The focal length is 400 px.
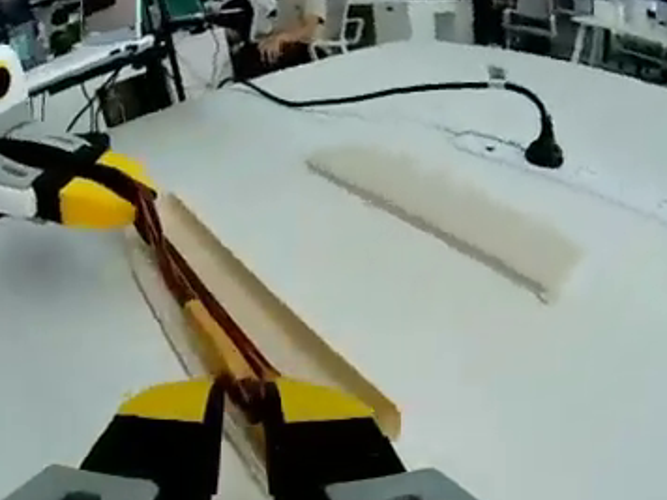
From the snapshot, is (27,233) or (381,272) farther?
(27,233)

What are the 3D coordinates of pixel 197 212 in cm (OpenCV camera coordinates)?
(-10.4, -2.8, 29.0)

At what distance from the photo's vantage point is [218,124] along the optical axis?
46.1 centimetres

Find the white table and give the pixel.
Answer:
(624,373)

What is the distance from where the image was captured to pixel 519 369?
16.1cm

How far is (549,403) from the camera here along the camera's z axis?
5.68 inches

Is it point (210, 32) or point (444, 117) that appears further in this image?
point (210, 32)

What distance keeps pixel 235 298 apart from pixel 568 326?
17.7 centimetres

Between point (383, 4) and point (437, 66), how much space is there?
2.738m

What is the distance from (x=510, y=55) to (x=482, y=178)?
0.606 metres

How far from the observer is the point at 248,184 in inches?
12.57

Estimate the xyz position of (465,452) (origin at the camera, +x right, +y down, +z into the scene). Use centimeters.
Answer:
(5.5, 7.9, 13.4)

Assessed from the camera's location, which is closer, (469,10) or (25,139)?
(25,139)

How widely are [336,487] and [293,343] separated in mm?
120

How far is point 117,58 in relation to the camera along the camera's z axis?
0.438 meters

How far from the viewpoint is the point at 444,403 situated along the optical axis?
154mm

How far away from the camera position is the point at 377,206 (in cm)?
27.9

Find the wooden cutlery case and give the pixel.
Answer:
(259, 309)

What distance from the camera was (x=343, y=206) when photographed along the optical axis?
0.924 ft
